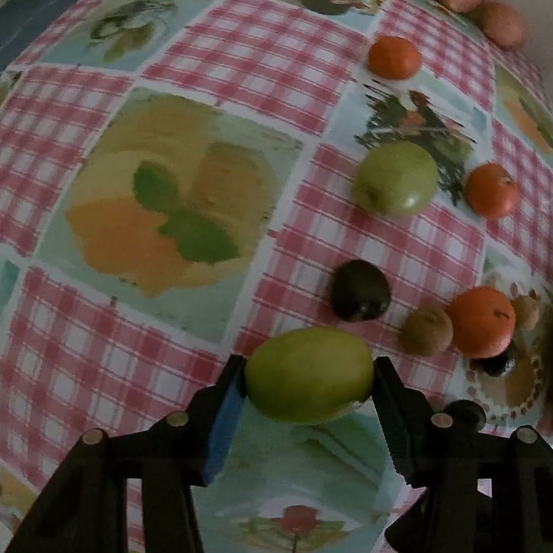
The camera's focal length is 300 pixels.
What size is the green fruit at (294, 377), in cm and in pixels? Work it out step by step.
Real size ~ 4.6 cm
Opposite edges: (246, 384), (373, 367)
Size in pixels = sqrt((373 - 246)**2 + (384 - 367)**2) = 128 px
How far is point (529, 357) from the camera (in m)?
0.175
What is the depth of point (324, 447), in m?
0.133
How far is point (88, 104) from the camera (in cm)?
12.2
